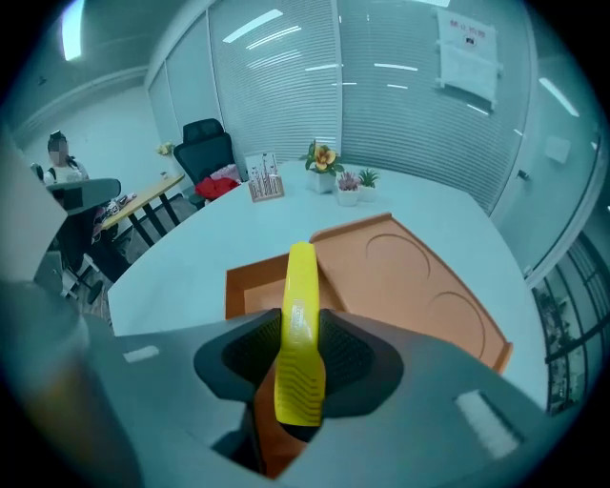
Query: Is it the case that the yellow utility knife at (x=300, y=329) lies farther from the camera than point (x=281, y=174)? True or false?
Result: False.
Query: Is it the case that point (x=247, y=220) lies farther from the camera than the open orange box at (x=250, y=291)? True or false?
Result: True.
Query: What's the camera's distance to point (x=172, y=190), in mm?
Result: 2532 mm.
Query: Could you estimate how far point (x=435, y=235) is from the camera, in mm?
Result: 266 mm.
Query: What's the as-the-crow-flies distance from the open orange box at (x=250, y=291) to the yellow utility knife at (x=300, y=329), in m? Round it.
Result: 0.14 m.
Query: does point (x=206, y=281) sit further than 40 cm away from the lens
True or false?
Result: False.
